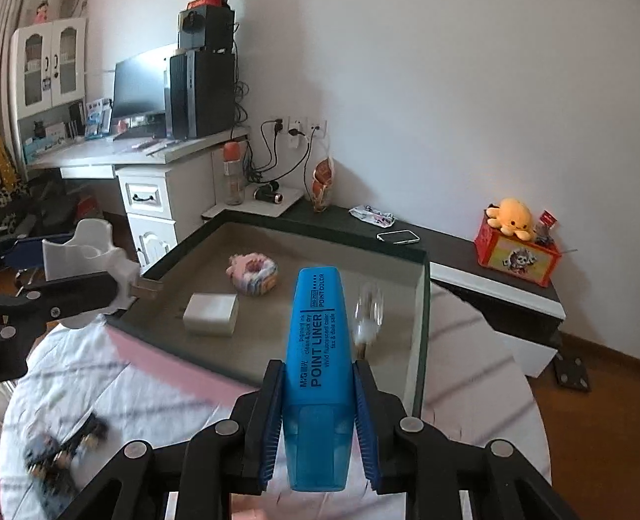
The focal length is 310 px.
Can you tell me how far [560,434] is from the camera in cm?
80.7

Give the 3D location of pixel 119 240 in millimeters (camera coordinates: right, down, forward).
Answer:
(-1329, -162, 1717)

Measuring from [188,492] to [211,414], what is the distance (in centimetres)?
19.4

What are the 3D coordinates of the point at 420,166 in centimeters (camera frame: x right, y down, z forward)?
(40.3, -38.3, 114.8)

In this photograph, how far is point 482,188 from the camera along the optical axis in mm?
1095

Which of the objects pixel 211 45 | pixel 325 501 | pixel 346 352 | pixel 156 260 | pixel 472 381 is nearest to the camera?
pixel 346 352

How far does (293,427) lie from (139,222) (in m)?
1.228

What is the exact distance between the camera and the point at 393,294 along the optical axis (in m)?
0.359

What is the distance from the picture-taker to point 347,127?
45.89 inches

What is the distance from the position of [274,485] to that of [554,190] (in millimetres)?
1364

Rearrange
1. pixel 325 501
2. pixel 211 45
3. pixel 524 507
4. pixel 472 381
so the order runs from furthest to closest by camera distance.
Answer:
1. pixel 211 45
2. pixel 472 381
3. pixel 325 501
4. pixel 524 507

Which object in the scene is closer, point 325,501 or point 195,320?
point 325,501

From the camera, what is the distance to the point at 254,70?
1145mm

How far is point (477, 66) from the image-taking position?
2.859 feet

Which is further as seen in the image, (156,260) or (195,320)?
(156,260)

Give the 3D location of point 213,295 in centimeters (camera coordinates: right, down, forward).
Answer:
(-10.8, 3.5, 29.7)

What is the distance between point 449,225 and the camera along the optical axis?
121.8 centimetres

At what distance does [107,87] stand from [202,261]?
200.5 cm

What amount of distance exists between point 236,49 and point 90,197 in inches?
62.70

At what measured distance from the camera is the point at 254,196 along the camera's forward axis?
1.249 meters

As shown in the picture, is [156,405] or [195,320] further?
[195,320]

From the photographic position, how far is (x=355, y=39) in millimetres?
972

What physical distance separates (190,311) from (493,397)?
306mm
